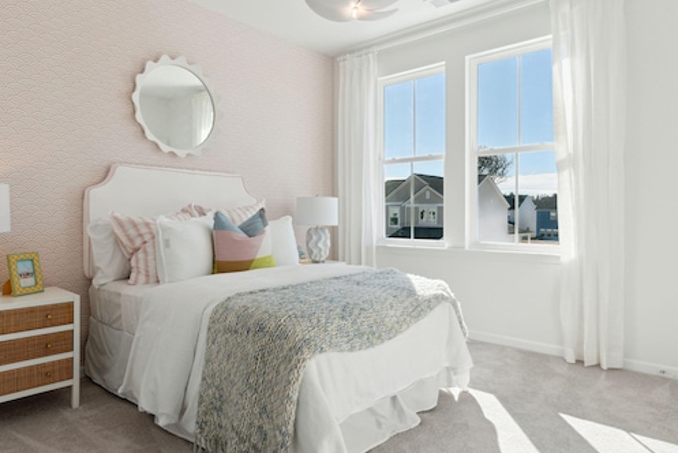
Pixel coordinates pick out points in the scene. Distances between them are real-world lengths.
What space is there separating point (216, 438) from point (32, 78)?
8.01ft

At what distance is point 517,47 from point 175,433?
3.64 m

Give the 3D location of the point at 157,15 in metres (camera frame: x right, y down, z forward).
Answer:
(-1.37, -1.59, 3.47)

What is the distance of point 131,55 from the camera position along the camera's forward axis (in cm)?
335

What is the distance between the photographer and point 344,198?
16.0ft

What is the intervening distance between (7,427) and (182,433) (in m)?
0.94

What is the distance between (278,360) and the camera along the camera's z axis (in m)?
1.78

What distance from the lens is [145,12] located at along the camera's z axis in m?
3.40

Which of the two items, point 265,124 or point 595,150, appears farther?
point 265,124

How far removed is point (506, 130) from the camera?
12.9 ft

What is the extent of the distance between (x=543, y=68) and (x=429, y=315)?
2405mm

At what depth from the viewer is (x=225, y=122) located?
399 cm

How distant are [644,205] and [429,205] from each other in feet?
5.83

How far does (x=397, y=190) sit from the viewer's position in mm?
4725

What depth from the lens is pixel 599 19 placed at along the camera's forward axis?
3.19 metres

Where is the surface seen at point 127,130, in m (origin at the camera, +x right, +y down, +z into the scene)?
(-1.53, -0.70, 3.37)

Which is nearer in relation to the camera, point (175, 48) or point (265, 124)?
point (175, 48)

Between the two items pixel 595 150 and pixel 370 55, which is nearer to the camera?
pixel 595 150

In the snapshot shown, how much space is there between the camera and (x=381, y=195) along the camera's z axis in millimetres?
4814

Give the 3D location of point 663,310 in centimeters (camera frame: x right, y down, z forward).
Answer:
(213, 55, 311)

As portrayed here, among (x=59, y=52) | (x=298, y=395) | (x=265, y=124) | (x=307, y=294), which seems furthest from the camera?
(x=265, y=124)

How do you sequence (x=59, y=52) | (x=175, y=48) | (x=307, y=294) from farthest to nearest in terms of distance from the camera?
(x=175, y=48)
(x=59, y=52)
(x=307, y=294)

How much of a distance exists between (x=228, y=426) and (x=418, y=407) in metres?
1.05
